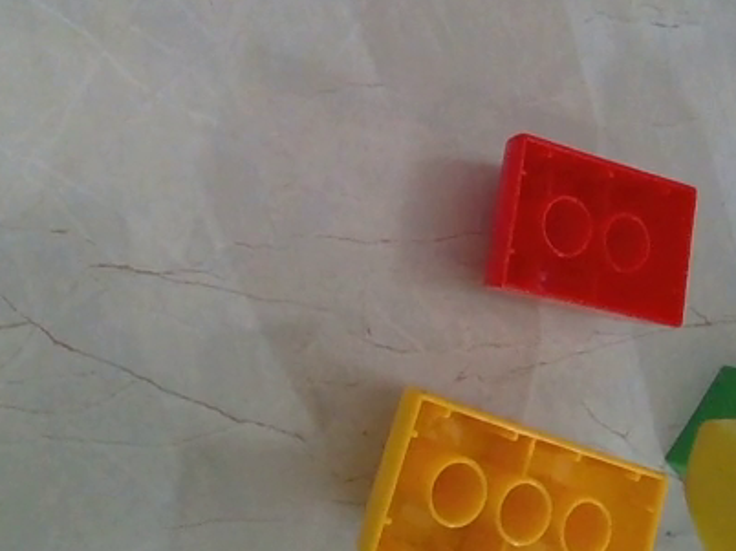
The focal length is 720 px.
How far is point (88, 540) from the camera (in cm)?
13.2
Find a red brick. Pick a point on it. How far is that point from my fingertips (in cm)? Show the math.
Where the fingertips would meet: at (326, 462), depth: about 9.3 cm
Red brick: at (594, 229), depth: about 15.2 cm
Ahead = object depth - fingertip depth = 15.2 - 9.3 = 5.9 cm
Right of the fingertips: about 5.7 cm
Down from the fingertips: about -2.7 cm
Distance = sqrt(ahead^2 + right^2 + down^2) = sqrt(5.9^2 + 5.7^2 + (-2.7)^2) = 8.6 cm
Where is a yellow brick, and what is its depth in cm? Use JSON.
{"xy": [515, 509], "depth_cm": 14.3}
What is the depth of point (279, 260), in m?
0.149
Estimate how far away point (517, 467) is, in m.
0.143
